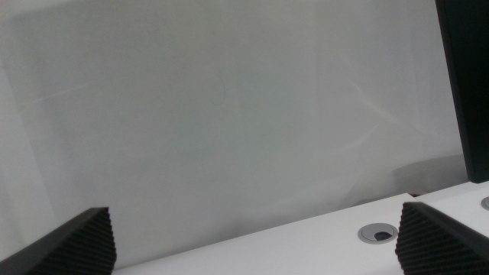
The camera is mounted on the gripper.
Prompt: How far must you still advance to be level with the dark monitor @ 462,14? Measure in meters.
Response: 0.324

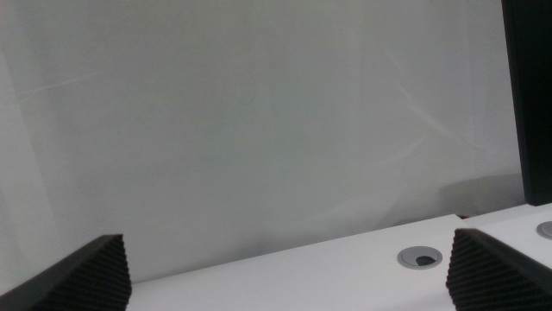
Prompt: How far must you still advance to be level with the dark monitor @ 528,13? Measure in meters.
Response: 0.321

